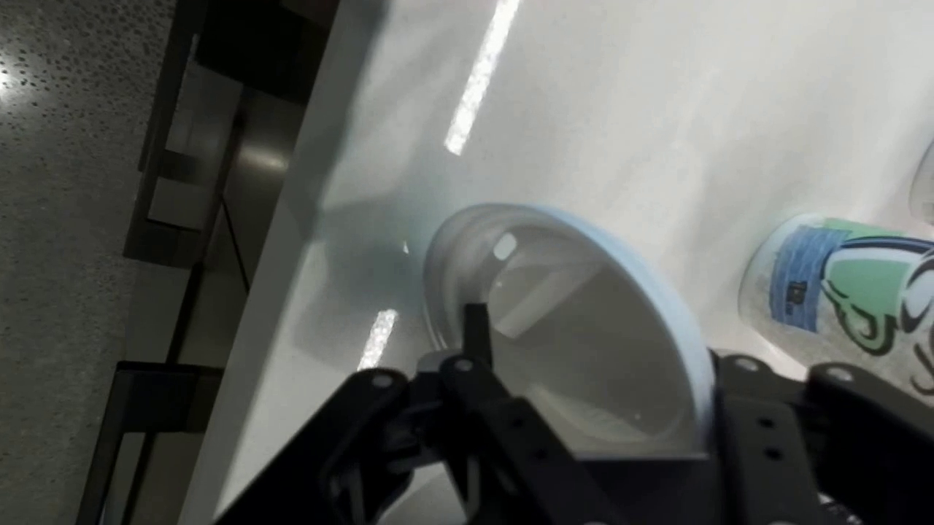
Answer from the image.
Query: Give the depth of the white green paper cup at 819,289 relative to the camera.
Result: I'd estimate 0.210 m.
